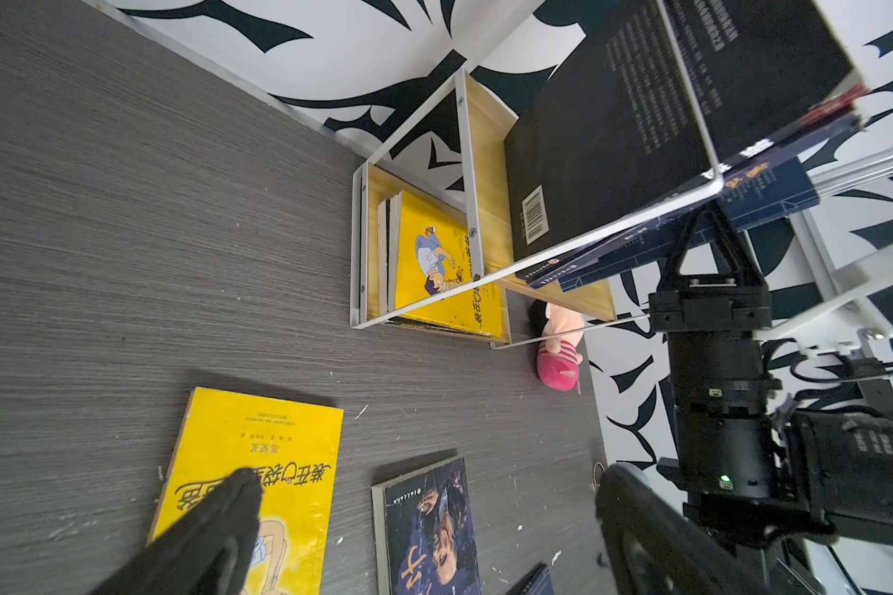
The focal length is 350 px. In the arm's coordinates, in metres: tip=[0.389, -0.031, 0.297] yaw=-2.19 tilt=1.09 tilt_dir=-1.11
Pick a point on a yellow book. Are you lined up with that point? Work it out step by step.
Yellow book: at (275, 436)
Spot straight below the gripper: (192, 473)
Error right in the picture ~ 0.058 m
Error up in the picture ~ 0.027 m
Picture right, in the arm's axes = (cos(yaw), sin(yaw)) = (cos(-2.19), sin(-2.19)) = (-0.580, -0.814)
Picture up, in the arm's axes = (-sin(yaw), cos(yaw)) = (0.814, -0.580)
Move = error right * picture right + error up * picture up = 0.058 * (-0.580, -0.814) + 0.027 * (0.814, -0.580) = (-0.012, -0.063) m
Target = tip + move = (0.389, -0.031) + (-0.012, -0.063) = (0.377, -0.094) m
Length of the move = sqrt((-0.012)**2 + (-0.063)**2) = 0.064 m
Lined up (within 0.02 m)? 0.064 >= 0.02, so no
